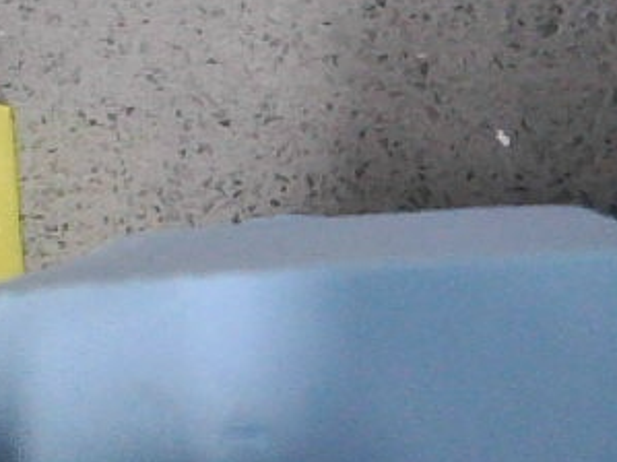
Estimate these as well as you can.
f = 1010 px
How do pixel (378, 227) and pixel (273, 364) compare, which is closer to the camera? pixel (273, 364)
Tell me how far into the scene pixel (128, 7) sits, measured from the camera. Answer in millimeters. approximately 254 mm
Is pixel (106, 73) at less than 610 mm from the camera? yes
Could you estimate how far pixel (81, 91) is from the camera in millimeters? approximately 260 mm
